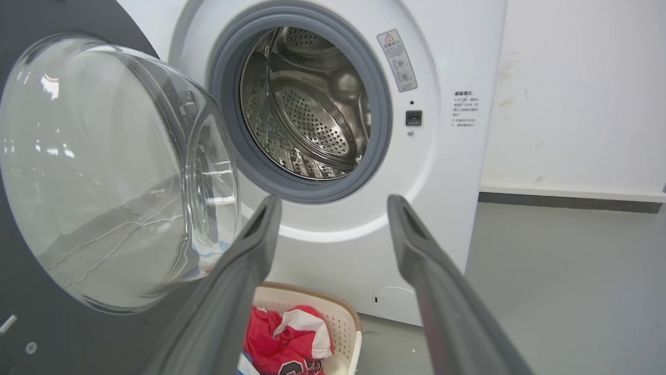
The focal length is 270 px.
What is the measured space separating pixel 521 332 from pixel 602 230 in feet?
1.702

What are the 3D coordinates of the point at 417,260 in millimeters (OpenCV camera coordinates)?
(26, 22, 83)

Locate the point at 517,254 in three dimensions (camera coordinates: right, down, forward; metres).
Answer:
(0.540, 0.196, 0.786)

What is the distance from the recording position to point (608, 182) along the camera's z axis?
34.07 inches

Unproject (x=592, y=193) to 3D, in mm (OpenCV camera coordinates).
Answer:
(874, 19, 888)

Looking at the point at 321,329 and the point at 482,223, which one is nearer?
the point at 321,329

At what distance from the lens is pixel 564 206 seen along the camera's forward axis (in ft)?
3.080

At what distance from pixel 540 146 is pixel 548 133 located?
46 mm

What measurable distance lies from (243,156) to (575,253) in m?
0.942

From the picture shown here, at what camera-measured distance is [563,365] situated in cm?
51.5

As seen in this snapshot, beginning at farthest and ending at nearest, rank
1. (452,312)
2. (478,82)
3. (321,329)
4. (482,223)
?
(482,223) > (321,329) > (478,82) > (452,312)

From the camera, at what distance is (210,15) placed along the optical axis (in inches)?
16.66

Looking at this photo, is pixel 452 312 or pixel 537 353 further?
pixel 537 353

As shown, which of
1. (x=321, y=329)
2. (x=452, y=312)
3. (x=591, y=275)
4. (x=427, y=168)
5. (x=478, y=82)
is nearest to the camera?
(x=452, y=312)

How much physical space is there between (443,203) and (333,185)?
192 millimetres

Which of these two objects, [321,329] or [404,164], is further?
[321,329]

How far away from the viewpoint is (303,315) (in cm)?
55.0

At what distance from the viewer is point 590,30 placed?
0.706 m

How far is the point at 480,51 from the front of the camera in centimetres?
31.7

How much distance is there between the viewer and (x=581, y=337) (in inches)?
21.93

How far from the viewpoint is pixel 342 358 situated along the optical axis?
548 mm

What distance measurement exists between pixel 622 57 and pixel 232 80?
102.5cm
